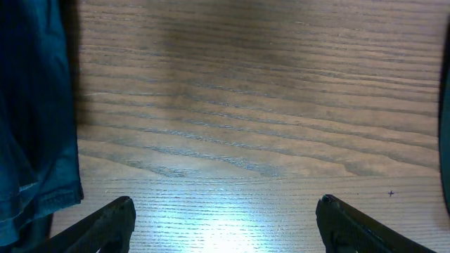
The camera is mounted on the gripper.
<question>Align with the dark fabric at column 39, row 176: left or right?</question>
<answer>left</answer>
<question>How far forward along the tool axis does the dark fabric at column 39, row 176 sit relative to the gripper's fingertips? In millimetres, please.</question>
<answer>59</answer>
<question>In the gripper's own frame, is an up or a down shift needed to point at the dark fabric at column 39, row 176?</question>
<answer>down</answer>
